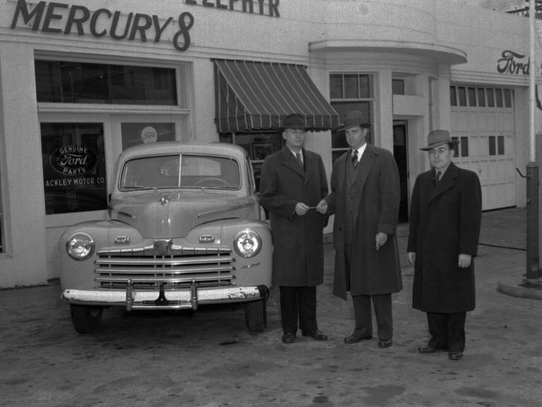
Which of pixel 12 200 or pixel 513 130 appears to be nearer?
pixel 12 200

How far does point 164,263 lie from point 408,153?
9.87m

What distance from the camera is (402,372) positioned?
203 inches

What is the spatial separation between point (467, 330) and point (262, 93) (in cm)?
625

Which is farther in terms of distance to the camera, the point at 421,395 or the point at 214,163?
the point at 214,163

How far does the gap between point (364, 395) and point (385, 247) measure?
147cm

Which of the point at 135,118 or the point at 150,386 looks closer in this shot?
the point at 150,386

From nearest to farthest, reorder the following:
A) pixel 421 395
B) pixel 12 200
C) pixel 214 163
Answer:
pixel 421 395, pixel 214 163, pixel 12 200

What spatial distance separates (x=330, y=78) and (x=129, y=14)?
443cm

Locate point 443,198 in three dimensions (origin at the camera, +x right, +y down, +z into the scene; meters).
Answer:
(1.31, -0.04, 5.46)

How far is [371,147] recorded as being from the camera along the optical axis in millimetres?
5902

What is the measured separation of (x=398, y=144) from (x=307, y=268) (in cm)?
929

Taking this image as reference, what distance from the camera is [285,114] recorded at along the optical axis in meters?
11.4

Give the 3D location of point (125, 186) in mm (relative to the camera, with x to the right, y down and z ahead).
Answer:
(-1480, -169, 7320)

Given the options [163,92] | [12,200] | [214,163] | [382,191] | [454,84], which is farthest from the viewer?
[454,84]

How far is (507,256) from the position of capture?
431 inches

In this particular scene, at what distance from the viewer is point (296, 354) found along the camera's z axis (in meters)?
5.73

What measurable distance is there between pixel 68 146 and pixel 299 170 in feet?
17.1

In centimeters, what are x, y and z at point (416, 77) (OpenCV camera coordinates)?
(297, -259, 1471)

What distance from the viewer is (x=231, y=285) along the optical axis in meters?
6.04

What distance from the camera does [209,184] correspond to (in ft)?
23.7

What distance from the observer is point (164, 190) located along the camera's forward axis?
7.07m

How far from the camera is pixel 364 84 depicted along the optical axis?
45.1 feet
